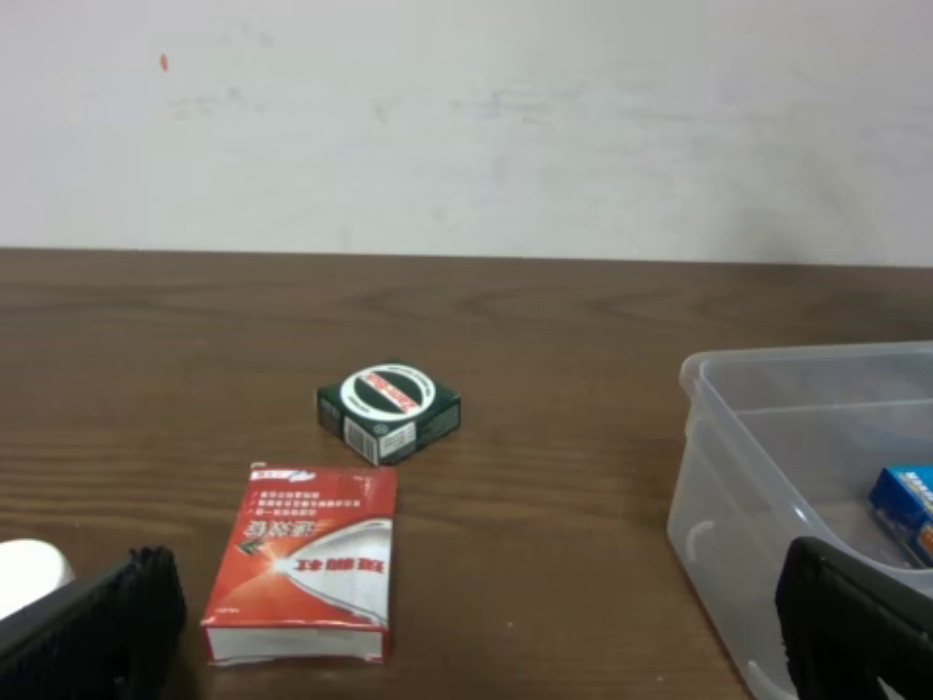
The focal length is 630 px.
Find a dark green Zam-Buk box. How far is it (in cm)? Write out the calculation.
Position in the image: (385, 409)
Opposite edges: (338, 435), (442, 386)
Size in pixels = √((442 − 338)² + (435 − 386)²) = 115 px
Physical size ≈ 6.7 cm
Distance from the camera = focal length × physical size / size in pixels = 630 × 6.7 / 115 = 36.7 cm
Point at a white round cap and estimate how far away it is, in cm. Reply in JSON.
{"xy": [18, 570], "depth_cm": 16.5}
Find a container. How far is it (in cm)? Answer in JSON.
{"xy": [813, 417], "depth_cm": 31.5}
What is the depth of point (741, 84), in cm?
55.3
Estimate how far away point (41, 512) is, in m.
0.32
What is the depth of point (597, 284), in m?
0.58
